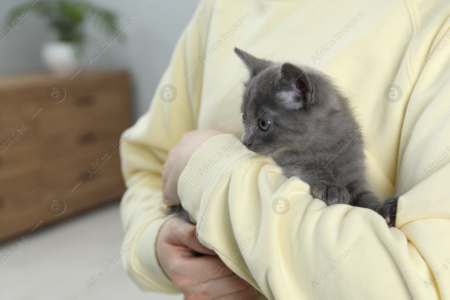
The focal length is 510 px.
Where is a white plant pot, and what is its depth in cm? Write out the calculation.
Location: (60, 57)
Endpoints: (42, 46), (77, 68)
Apparent span = sqrt((77 - 42)^2 + (68 - 46)^2) = 41 px
Real span: about 12.1 cm
Depth = focal length * real span / apparent span = 510 * 12.1 / 41 = 150.5 cm
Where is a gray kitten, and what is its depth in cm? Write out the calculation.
Location: (307, 132)
Endpoints: (234, 48), (391, 226)
Apparent span = sqrt((391 - 234)^2 + (226 - 48)^2) = 237 px
Real span: about 24.7 cm
Depth = focal length * real span / apparent span = 510 * 24.7 / 237 = 53.2 cm
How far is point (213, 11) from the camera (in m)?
0.619
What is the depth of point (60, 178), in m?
1.464
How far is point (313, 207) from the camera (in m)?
0.434
